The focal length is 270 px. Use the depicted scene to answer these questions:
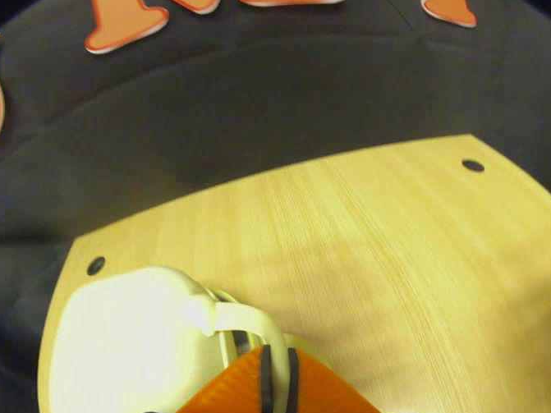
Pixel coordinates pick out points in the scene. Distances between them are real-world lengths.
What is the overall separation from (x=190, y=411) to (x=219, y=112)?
43.8 cm

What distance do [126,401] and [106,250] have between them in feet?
1.705

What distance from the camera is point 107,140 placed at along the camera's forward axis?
0.419 m

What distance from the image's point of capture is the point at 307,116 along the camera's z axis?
1.371 ft

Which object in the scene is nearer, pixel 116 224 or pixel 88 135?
pixel 88 135

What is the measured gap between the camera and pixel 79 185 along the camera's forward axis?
0.465m

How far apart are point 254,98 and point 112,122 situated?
0.257 metres

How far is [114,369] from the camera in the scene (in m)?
0.141

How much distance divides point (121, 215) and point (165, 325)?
0.505 meters

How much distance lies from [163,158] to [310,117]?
0.288 meters

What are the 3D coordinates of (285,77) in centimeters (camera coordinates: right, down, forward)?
(1.4, -22.6, 35.9)

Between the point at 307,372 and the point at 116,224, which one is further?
the point at 116,224

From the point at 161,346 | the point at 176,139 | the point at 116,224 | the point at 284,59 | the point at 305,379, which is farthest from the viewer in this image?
the point at 116,224

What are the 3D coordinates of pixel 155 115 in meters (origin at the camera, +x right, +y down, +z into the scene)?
(-0.203, -0.185, 0.396)

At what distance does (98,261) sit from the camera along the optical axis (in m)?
0.513

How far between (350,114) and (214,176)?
30.0 centimetres

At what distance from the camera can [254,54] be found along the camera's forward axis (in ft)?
1.064

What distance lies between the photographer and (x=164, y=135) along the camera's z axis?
1.421 ft

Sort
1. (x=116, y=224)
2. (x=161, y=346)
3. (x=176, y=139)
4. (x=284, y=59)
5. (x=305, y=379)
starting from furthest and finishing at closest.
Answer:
(x=116, y=224) → (x=176, y=139) → (x=284, y=59) → (x=161, y=346) → (x=305, y=379)

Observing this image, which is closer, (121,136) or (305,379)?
(305,379)

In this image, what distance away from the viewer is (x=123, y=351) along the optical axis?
15.3 centimetres

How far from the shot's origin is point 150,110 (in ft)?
1.270

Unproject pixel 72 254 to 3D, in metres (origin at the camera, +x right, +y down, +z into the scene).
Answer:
(-0.576, 0.124, 0.571)
